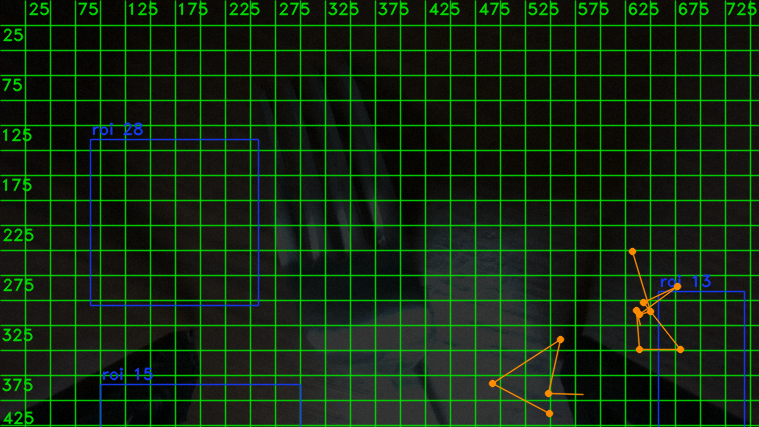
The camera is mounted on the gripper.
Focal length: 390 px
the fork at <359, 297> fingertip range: 1.9 cm
